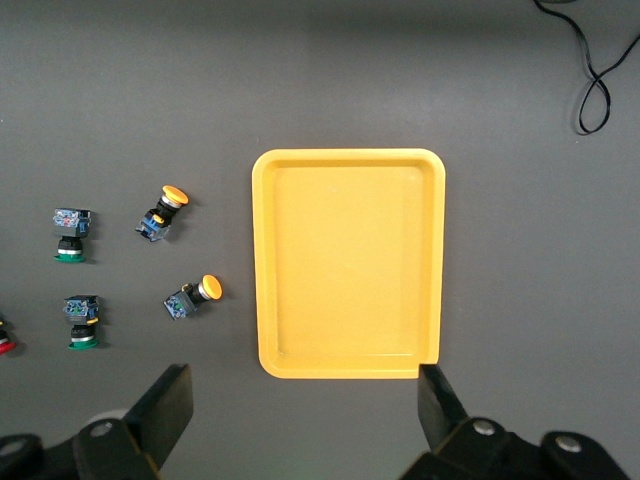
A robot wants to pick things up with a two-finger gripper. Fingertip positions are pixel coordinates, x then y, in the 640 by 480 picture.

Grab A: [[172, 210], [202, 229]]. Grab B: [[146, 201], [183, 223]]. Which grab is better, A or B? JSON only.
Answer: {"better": "B", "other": "finger_hits_object"}

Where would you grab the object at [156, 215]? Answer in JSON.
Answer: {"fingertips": [[149, 203], [179, 222]]}

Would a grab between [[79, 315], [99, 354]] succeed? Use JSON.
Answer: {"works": false, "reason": "finger_hits_object"}

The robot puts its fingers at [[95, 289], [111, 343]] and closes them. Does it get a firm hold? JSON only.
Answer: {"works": false, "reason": "slips"}

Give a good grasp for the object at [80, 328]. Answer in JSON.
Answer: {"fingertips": [[83, 291], [99, 345]]}

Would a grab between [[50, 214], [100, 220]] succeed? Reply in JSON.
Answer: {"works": true}

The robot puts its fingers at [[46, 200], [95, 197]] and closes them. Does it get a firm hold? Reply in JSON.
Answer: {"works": false, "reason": "misses"}

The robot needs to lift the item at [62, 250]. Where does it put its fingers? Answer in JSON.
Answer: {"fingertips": [[69, 205], [79, 264]]}

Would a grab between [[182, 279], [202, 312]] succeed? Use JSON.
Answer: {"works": true}

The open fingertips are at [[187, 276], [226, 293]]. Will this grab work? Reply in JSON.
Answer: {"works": true}

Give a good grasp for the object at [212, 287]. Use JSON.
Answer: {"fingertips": [[185, 278], [204, 310]]}

